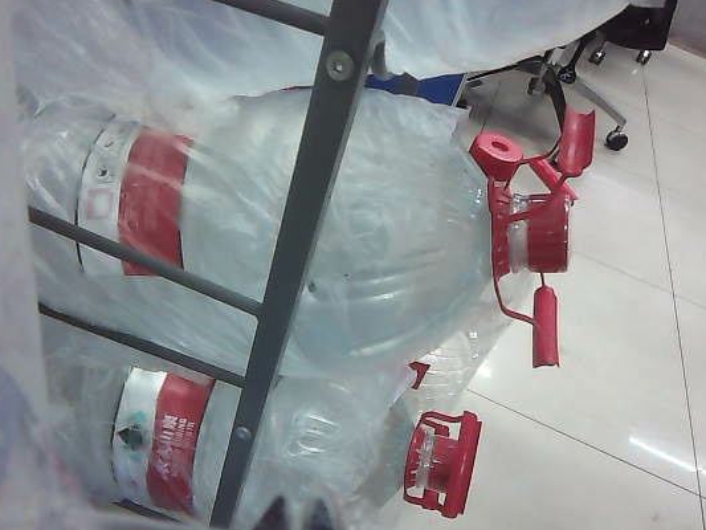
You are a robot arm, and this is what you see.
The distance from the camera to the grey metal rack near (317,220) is 30.7 centimeters.
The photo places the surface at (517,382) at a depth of 101.9 centimeters.
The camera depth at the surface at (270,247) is 38.0 centimeters.
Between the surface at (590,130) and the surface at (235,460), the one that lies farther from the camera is the surface at (235,460).
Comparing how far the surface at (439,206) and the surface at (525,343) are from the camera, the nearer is the surface at (439,206).
